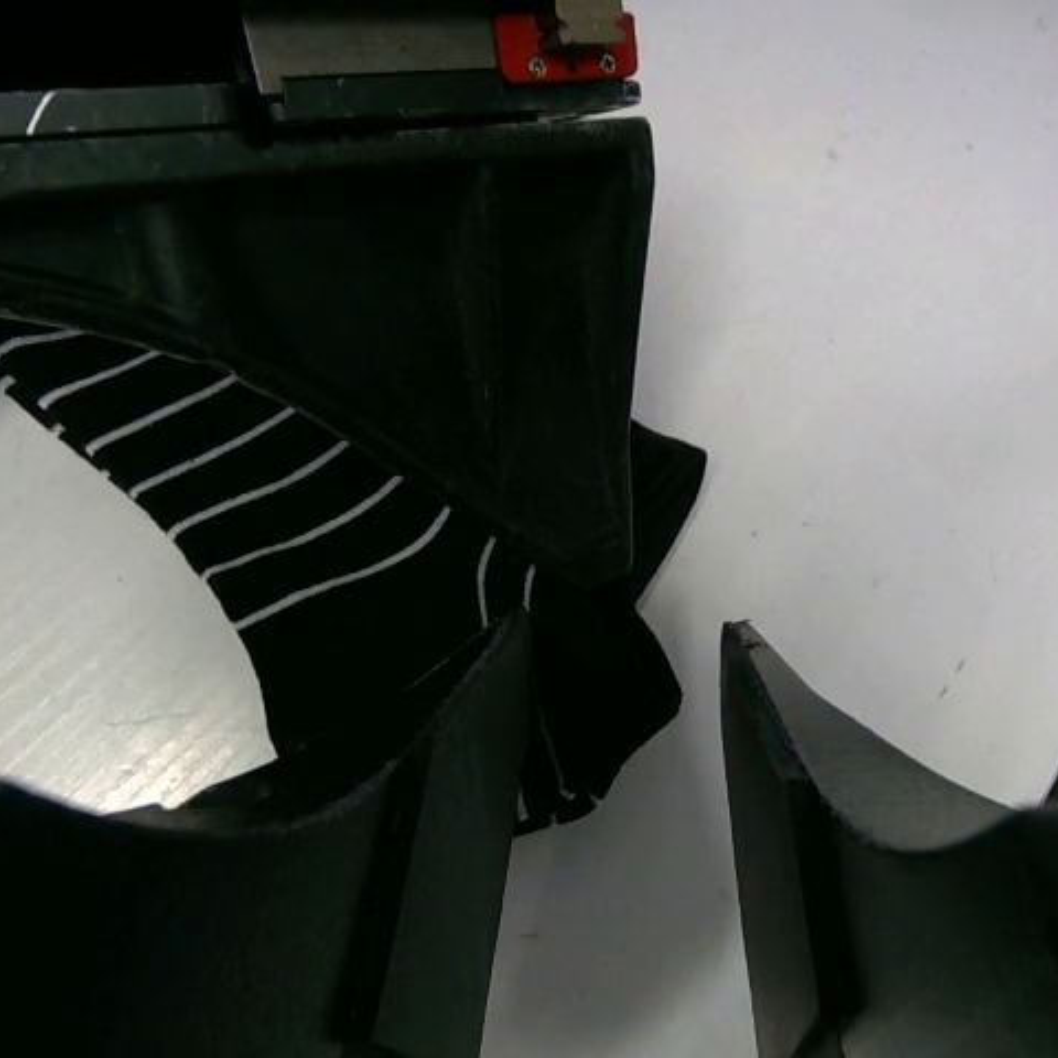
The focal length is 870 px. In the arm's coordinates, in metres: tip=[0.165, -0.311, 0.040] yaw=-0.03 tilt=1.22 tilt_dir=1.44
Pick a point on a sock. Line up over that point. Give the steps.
Sock: pixel (349, 583)
Spot straight below the gripper: (594, 661)
Gap right in the image ~ -0.047 m
Gap up in the image ~ 0.012 m
Image right, in the arm's axes = (cos(yaw), sin(yaw)) = (cos(-0.03), sin(-0.03)) = (1.000, -0.030)
Image up, in the arm's axes = (-sin(yaw), cos(yaw)) = (0.030, 1.000)
Move = gap right * image right + gap up * image up = -0.047 * (1.000, -0.030) + 0.012 * (0.030, 1.000) = (-0.047, 0.013) m
New position = tip + move = (0.165, -0.311) + (-0.047, 0.013) = (0.118, -0.298) m
Distance to move = sqrt((-0.047)**2 + 0.013**2) = 0.049 m
Already lined up (within 0.02 m)? 0.049 >= 0.02, so no
